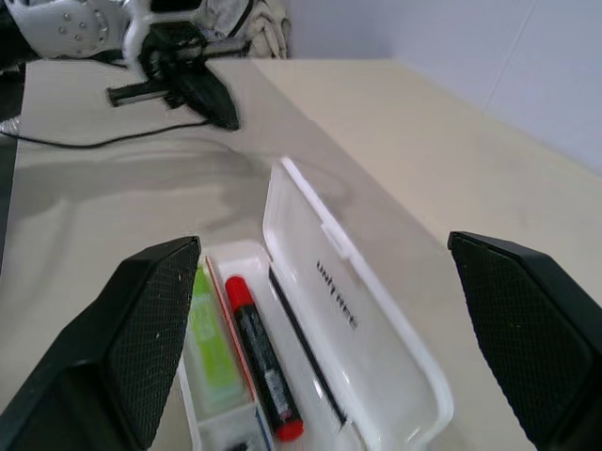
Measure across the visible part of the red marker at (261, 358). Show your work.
Actual size ≈ 1.8 cm
Opposite edges: (250, 363), (275, 353)
Apparent size = √((275 - 250)² + (363 - 353)²) = 27 px
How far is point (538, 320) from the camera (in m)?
0.067
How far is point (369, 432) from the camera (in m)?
0.207
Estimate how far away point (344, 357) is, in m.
0.227
